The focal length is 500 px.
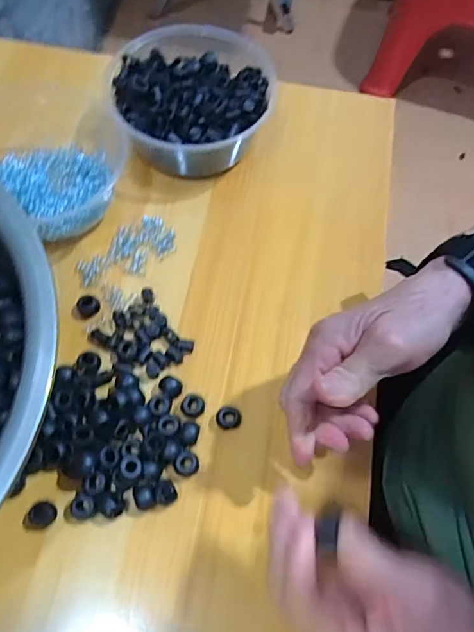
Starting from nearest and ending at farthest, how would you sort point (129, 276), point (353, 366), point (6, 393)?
point (353, 366), point (6, 393), point (129, 276)

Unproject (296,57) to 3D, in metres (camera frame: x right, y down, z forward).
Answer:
(0.158, -0.683, 1.369)

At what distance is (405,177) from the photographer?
3.905ft

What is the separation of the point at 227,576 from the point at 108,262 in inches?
10.04

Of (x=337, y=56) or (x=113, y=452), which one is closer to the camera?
(x=113, y=452)

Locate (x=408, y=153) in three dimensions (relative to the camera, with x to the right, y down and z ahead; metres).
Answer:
(0.400, -0.377, 1.196)

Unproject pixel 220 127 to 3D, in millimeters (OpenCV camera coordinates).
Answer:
(-13, -155, 423)

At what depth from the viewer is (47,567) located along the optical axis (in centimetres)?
32.4

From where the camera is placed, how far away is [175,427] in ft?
1.155

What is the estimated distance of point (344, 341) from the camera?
284 mm

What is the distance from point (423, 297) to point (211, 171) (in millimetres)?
242

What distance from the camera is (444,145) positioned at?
119.0 centimetres

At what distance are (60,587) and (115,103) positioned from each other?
374 millimetres

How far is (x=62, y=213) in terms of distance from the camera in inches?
15.95

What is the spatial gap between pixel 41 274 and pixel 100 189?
0.463 feet

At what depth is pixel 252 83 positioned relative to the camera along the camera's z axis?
1.448ft

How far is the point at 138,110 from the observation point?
42.5 cm

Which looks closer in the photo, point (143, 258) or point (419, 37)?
point (143, 258)

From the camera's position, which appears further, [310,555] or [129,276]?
[129,276]

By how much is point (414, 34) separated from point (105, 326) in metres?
0.982

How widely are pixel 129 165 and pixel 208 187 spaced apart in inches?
2.84

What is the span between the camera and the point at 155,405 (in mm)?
356

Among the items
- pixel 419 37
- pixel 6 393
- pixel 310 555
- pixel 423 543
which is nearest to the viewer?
pixel 310 555
